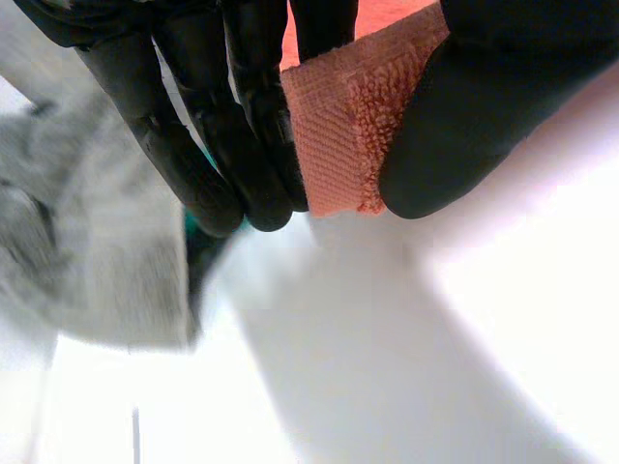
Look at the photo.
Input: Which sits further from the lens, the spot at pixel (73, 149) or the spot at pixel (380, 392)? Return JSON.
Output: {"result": "spot at pixel (73, 149)"}
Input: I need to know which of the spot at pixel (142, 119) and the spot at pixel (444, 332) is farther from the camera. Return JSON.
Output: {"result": "spot at pixel (444, 332)"}
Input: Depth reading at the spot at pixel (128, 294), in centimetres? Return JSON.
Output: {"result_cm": 23.3}
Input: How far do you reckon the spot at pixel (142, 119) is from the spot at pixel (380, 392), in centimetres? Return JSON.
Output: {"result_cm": 14.3}
